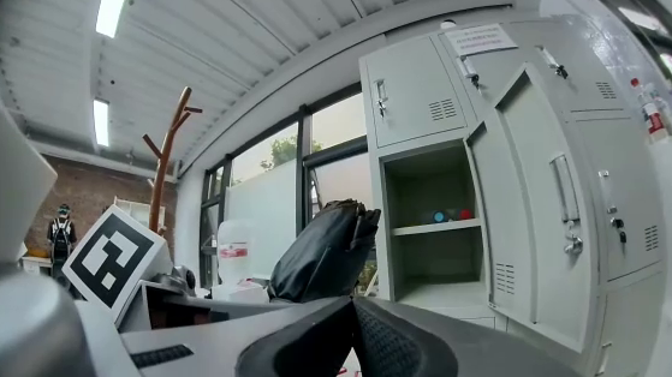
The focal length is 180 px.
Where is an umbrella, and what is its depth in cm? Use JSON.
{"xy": [320, 250], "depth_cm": 15.2}
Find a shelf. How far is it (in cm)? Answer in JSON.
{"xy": [430, 227], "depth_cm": 48.0}
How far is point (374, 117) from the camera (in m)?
0.554
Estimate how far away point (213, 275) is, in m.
2.325
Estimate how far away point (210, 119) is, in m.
2.051
